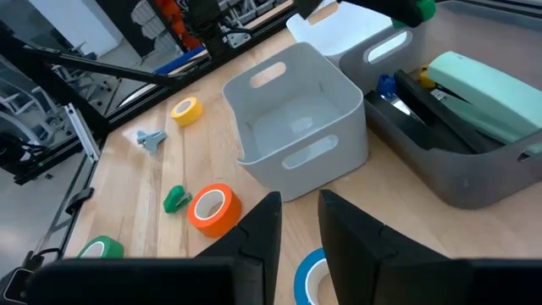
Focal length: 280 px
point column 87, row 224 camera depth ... 0.463m
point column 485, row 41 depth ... 0.344m
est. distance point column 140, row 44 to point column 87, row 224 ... 4.527m
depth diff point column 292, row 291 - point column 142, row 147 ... -0.317m
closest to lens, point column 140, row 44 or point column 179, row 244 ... point column 179, row 244
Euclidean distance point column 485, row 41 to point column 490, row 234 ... 0.266m
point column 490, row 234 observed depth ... 0.208m
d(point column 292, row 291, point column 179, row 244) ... 0.167m
